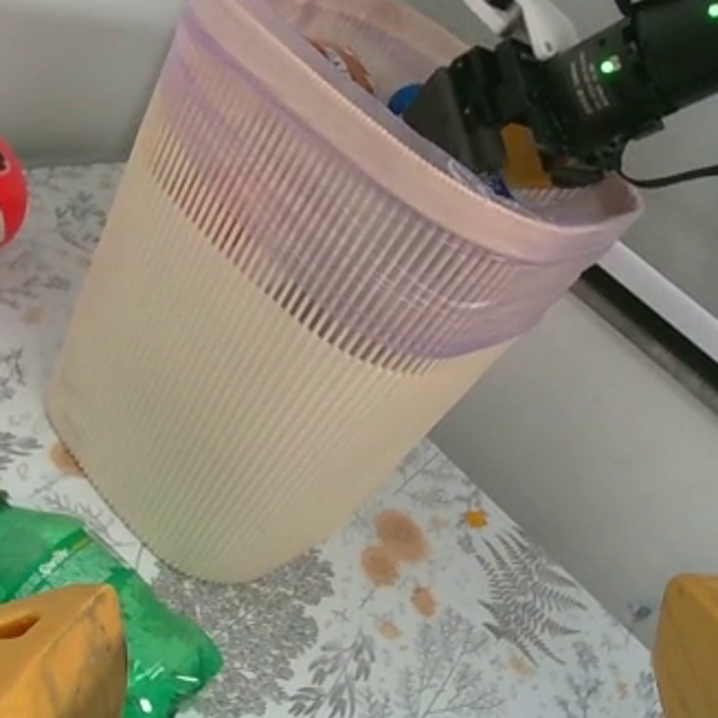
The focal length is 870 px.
sideways alignment to the pink liner @ (x=405, y=203) = 0.8 centimeters right.
forward distance from the gripper tips along the tool axis to the pink liner @ (x=405, y=203) = 26.7 centimeters.
